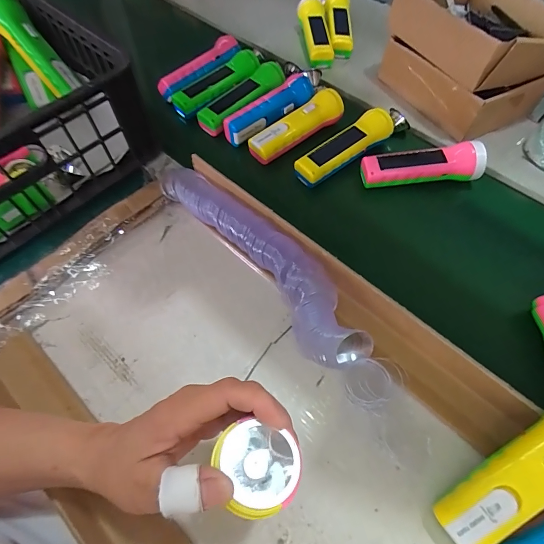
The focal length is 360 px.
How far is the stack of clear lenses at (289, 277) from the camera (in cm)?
41.7
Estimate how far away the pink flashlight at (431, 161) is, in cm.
50.3
